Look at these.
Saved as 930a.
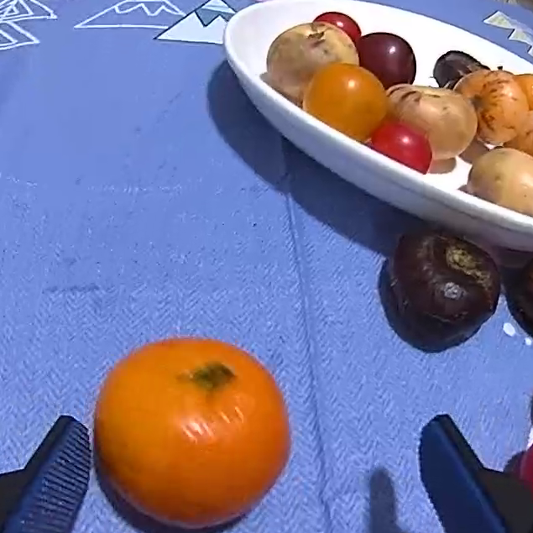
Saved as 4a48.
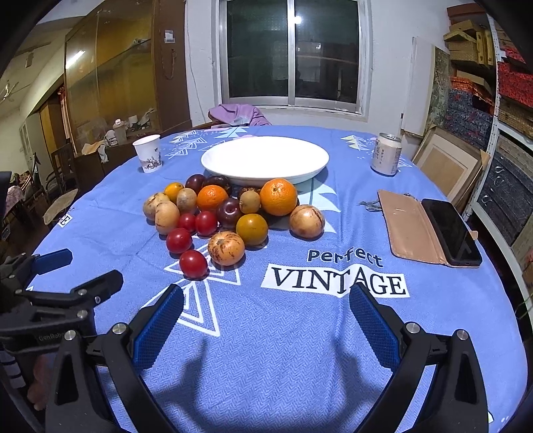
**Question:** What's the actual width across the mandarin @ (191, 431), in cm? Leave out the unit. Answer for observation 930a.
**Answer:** 4.4

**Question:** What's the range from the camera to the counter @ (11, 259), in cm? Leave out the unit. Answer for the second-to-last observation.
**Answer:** 16.6

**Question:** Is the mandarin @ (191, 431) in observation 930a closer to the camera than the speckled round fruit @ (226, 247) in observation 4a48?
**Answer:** yes

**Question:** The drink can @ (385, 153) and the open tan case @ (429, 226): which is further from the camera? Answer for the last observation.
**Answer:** drink can

